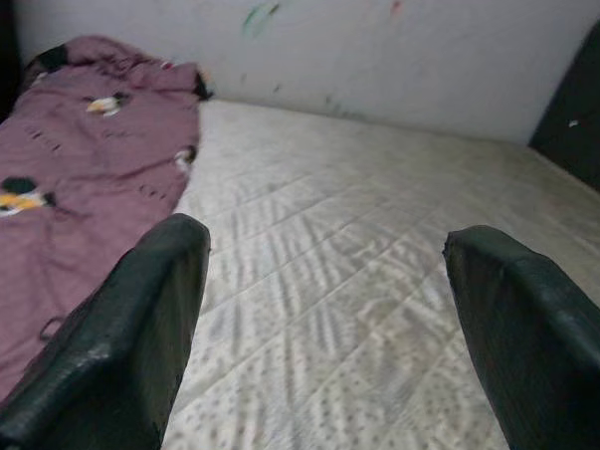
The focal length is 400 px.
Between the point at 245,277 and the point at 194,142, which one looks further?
the point at 194,142

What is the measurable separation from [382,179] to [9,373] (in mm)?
899

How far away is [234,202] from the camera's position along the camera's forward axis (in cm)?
84.2

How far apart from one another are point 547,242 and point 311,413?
2.604 feet

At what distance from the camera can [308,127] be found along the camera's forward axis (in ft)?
4.29

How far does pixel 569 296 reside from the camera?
6.6 cm

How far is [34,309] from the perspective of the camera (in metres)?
0.50

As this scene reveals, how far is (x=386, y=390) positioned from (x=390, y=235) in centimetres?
38.6

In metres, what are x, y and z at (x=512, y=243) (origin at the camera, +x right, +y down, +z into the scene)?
(0.044, 0.004, 0.083)

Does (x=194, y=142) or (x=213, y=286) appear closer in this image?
(x=213, y=286)

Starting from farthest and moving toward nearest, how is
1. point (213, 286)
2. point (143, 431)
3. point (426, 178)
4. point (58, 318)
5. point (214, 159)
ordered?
point (426, 178) > point (214, 159) > point (213, 286) > point (58, 318) > point (143, 431)

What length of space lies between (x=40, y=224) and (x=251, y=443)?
471mm

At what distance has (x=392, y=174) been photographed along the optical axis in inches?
44.57

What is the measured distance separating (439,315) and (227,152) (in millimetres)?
643

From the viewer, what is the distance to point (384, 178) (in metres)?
1.10

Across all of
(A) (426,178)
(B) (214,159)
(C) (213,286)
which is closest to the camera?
(C) (213,286)

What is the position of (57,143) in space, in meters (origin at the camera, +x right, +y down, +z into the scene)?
(-0.517, -0.173, 0.849)

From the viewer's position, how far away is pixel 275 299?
63.5 centimetres

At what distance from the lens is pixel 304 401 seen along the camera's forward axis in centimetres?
50.2

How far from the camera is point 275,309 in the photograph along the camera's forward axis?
619mm

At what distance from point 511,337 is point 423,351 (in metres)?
0.58

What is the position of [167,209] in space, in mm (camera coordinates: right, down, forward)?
(-245, -29, 746)

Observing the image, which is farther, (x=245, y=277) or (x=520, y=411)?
(x=245, y=277)
